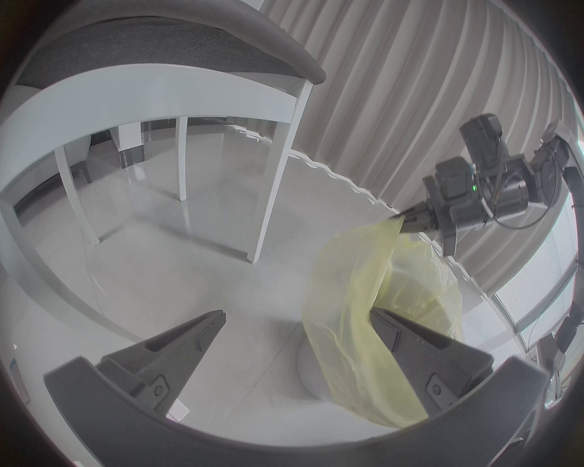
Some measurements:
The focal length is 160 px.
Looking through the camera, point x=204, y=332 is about 3 inches away.
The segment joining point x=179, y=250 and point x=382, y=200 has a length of 56 inches.
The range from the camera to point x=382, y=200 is 48 inches.
